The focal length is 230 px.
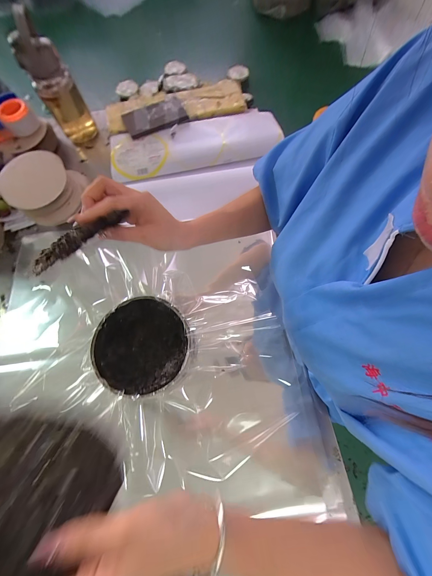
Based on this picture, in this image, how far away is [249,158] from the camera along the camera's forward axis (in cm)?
65.6

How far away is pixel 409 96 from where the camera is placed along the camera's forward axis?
0.656 feet

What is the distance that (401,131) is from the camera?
0.207m

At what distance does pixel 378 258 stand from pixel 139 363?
1.433 feet

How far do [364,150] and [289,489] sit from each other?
50.6 cm

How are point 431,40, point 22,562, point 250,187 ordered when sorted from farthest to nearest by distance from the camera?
point 250,187 → point 431,40 → point 22,562

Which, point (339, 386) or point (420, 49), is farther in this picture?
point (339, 386)

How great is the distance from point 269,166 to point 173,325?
1.160 ft

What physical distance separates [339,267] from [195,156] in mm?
560

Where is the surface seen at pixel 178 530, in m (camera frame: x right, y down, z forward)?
(-0.030, 0.198, 0.182)

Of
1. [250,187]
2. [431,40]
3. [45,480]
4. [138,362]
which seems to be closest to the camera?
[431,40]

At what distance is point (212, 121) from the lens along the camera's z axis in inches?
27.37

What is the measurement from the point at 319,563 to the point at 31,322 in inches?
24.87

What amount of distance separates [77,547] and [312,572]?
20.3 cm

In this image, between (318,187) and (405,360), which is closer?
(405,360)

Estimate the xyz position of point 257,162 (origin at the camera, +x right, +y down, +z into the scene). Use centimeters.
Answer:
(7.5, -22.2, 41.7)

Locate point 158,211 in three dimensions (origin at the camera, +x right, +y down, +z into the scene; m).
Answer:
(-0.078, -0.104, 0.318)

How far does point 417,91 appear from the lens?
0.640ft

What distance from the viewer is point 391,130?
21.1 centimetres

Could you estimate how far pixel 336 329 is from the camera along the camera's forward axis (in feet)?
0.833

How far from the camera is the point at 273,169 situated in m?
0.404

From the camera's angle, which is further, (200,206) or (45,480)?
(200,206)

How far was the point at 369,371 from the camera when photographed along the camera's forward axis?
0.236 meters
